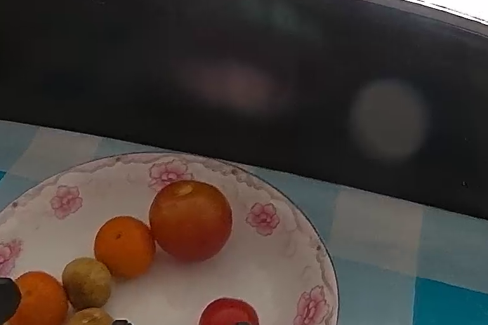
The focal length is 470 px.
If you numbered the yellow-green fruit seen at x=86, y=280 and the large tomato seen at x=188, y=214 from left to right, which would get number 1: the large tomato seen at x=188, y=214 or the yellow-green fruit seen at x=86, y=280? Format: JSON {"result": "the yellow-green fruit"}
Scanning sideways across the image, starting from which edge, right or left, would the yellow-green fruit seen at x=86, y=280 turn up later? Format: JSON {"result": "right"}
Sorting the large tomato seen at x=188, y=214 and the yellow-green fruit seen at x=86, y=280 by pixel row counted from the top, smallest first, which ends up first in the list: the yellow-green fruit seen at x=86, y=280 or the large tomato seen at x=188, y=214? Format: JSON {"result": "the large tomato"}
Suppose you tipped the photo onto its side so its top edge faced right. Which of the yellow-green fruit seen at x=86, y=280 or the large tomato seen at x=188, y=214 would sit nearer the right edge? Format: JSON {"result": "the large tomato"}
